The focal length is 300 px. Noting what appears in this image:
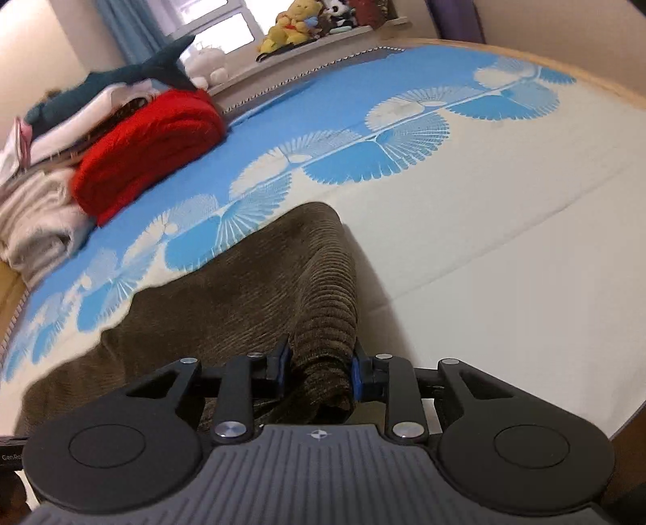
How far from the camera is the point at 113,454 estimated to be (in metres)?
0.04

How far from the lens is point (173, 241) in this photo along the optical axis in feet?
1.80

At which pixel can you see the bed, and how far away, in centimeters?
(505,250), 25.7 centimeters

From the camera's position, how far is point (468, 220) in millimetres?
301

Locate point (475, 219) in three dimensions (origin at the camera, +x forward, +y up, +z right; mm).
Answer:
(298, 58, 167)

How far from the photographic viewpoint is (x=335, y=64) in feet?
3.72

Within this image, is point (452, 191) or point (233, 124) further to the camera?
point (233, 124)

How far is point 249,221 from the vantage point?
18.71 inches

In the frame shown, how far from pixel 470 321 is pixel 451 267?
6.2cm

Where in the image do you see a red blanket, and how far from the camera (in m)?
(149, 150), 0.811 m

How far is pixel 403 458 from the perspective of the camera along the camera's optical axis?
0.05 m

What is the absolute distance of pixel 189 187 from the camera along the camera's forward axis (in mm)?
725

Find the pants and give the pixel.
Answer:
[226,299]

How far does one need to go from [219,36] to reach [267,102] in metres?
1.35

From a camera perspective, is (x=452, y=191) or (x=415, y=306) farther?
(x=452, y=191)

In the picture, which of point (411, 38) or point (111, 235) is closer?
point (111, 235)

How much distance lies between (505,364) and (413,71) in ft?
2.83

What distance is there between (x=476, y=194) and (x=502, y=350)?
20.0cm

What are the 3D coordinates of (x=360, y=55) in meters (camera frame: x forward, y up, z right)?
(1.130, 0.995, 0.175)

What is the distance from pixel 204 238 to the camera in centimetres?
50.4
